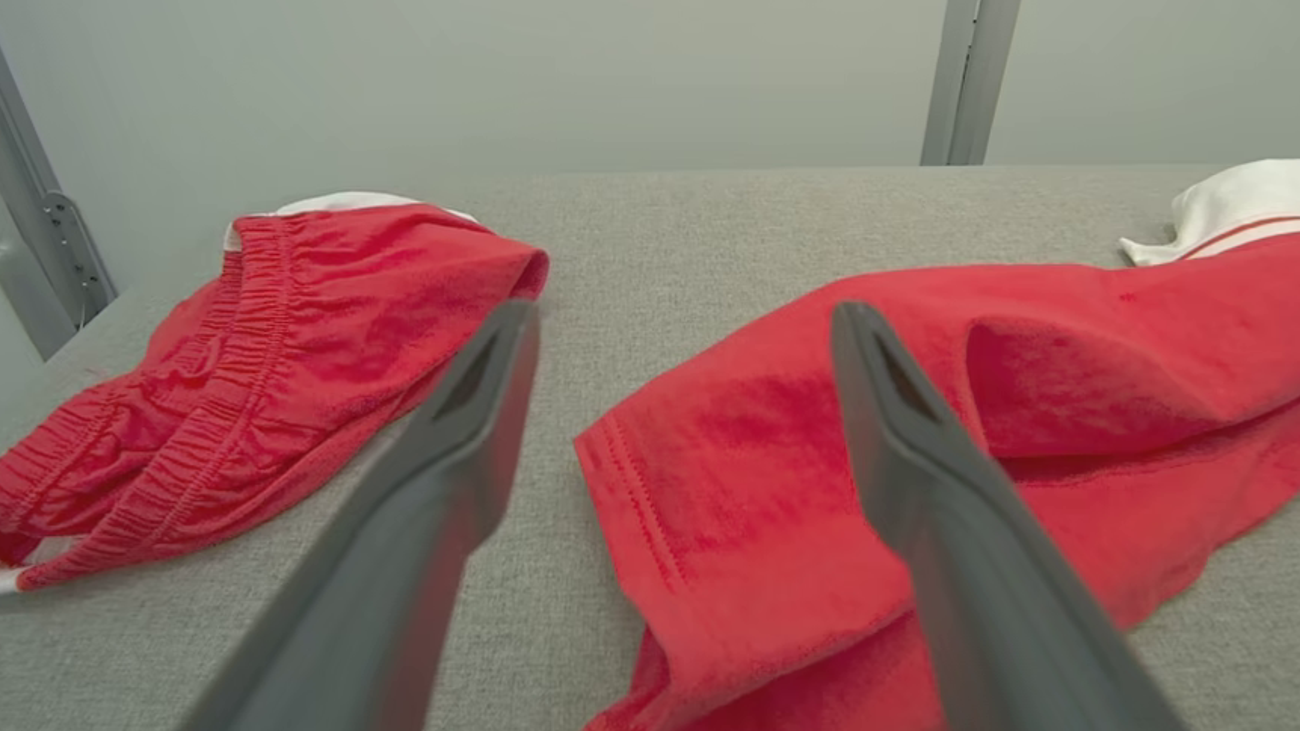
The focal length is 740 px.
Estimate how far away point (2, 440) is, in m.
0.307
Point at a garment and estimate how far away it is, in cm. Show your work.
Position in the image: (298, 355)
Edge pixels: (21, 591), (441, 208)
Size in the image = √((441 - 21)² + (591 - 208)²) = 568 px
True size ≈ 20.1 cm
Distance from the camera = focal length · true size / size in the image = 740 · 20.1 / 568 = 26.2 cm
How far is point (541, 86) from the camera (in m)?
0.762
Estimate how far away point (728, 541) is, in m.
0.206
